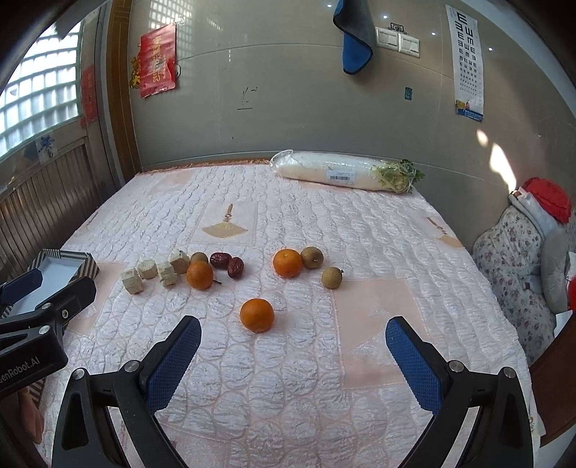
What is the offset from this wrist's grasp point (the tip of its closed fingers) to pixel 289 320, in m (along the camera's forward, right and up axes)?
(0.090, 0.000, -0.029)

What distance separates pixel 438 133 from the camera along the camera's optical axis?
24.38 inches

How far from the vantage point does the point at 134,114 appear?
571 millimetres

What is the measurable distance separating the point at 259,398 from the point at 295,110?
2.489ft

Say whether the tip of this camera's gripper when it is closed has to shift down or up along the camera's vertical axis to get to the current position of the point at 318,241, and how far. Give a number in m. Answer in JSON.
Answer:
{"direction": "up", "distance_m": 0.057}

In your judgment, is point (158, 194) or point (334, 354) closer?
point (334, 354)

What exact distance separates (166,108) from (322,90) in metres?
0.554

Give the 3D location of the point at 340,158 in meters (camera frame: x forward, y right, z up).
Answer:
(0.427, 0.109, 0.204)

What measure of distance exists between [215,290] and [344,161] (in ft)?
1.175

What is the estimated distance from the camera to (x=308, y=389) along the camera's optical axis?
16.3 centimetres

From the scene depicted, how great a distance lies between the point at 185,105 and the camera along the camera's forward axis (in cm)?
58.5

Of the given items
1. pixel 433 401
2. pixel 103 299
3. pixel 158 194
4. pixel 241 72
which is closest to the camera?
pixel 433 401

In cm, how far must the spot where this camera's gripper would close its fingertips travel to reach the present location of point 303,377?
8.2

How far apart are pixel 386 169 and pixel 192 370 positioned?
46.8cm

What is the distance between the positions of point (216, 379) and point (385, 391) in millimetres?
150

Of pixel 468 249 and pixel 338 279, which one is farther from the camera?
pixel 468 249

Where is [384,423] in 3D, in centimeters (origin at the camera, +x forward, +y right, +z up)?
(13.3, 8.0, -13.9)

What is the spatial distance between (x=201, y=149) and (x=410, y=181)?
2.268 ft

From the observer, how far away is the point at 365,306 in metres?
0.230

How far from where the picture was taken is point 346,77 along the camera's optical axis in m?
0.533

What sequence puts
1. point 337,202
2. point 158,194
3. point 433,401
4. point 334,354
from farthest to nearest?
1. point 158,194
2. point 337,202
3. point 334,354
4. point 433,401

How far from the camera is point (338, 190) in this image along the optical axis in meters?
0.446

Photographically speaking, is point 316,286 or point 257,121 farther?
point 257,121

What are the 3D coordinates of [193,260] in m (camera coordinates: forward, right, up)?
(0.259, -0.119, -0.005)

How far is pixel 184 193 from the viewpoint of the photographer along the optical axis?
0.448m

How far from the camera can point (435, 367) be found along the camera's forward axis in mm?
61

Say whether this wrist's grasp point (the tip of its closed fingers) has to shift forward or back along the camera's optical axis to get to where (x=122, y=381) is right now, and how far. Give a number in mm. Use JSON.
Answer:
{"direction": "back", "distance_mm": 78}
